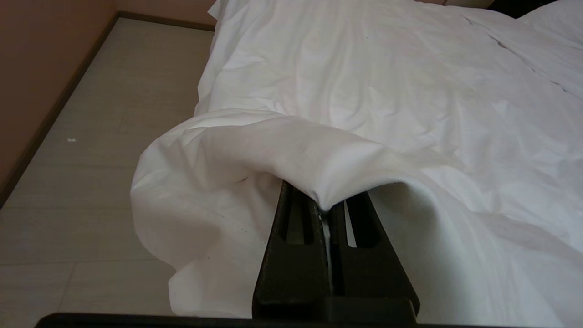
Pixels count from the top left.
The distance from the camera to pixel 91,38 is 158.8cm.
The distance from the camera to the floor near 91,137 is 127.6cm.
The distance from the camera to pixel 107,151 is 124.1cm.
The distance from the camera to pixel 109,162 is 120.8cm.
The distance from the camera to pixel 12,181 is 100.7cm.
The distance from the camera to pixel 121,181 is 116.0cm.
